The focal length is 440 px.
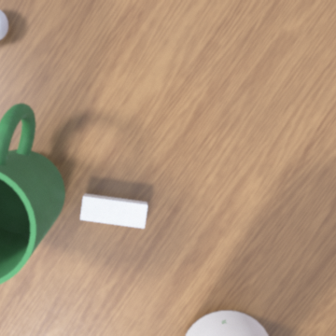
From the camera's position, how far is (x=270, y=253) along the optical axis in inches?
14.44

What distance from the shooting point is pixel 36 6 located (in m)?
0.328

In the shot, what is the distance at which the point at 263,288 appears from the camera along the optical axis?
0.370 meters

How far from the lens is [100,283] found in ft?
1.174

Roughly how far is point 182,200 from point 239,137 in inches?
2.61

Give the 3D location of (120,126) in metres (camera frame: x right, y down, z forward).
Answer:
(-0.037, -0.033, 0.344)

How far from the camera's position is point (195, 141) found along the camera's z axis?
0.351 meters

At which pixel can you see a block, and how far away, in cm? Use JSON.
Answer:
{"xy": [114, 211], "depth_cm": 33.9}

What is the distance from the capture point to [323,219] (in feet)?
1.204

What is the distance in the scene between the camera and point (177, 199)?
35.5 centimetres

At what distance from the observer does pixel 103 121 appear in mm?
343

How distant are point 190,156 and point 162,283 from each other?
0.348 feet

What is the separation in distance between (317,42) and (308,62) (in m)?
0.016

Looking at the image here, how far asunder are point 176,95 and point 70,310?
0.638 ft

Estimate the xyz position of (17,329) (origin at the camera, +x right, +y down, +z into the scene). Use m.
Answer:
(-0.125, 0.134, 0.357)
